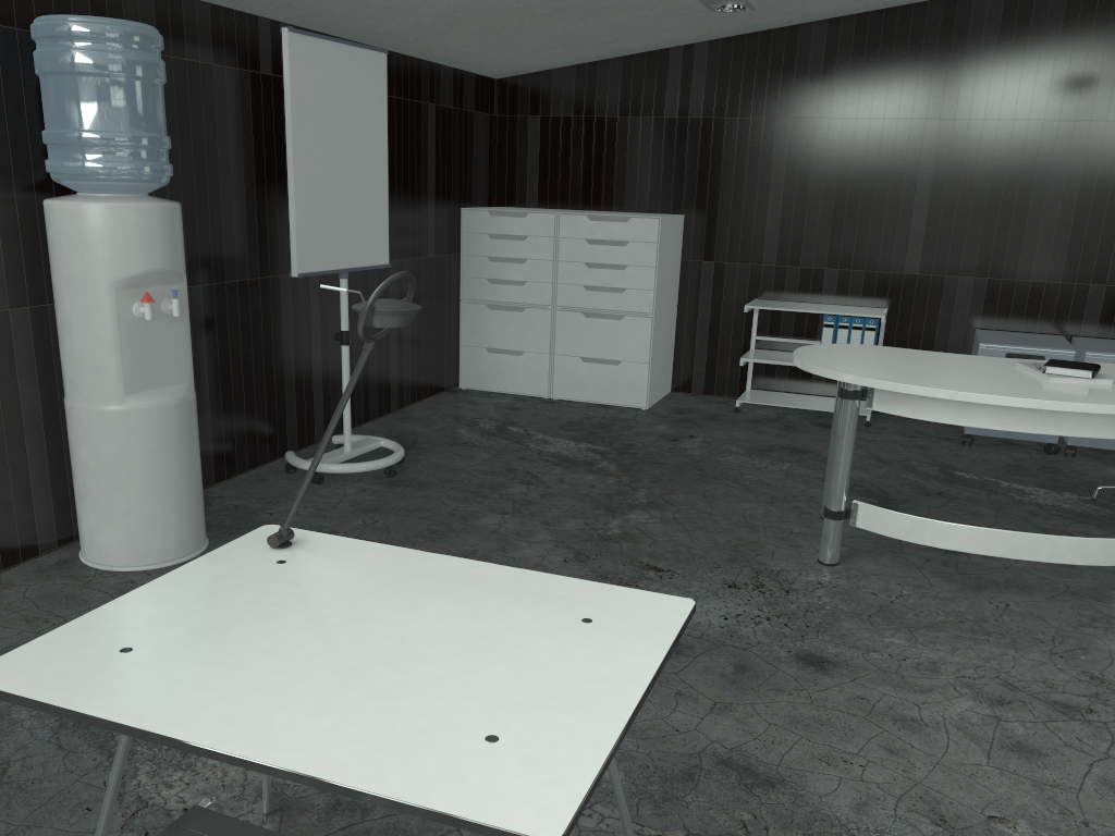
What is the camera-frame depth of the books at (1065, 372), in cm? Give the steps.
Edge pixels: (1020, 369), (1109, 376)
True size parallel to the image plane ≈ 31.9 cm
Size in pixels = √((1109 − 1020)² + (376 − 369)²) = 89 px
Focal length ≈ 970 px
Depth = focal length × true size ÷ size in pixels = 970 × 31.9 ÷ 89 = 347.7 cm
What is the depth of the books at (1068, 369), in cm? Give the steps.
Edge pixels: (1044, 365), (1099, 371)
True size parallel to the image plane ≈ 19.5 cm
Size in pixels = √((1099 − 1044)² + (371 − 365)²) = 55 px
Depth = focal length × true size ÷ size in pixels = 970 × 19.5 ÷ 55 = 343.9 cm
